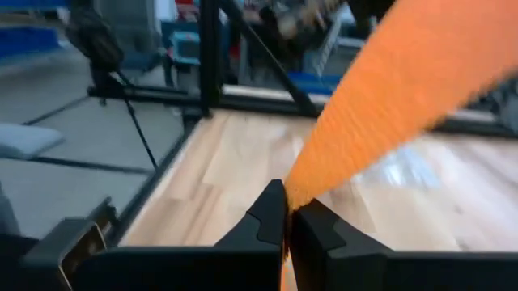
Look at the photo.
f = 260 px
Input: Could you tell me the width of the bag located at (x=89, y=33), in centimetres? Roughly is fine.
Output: 8 cm
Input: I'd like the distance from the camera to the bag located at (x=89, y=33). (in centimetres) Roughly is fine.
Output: 51 cm
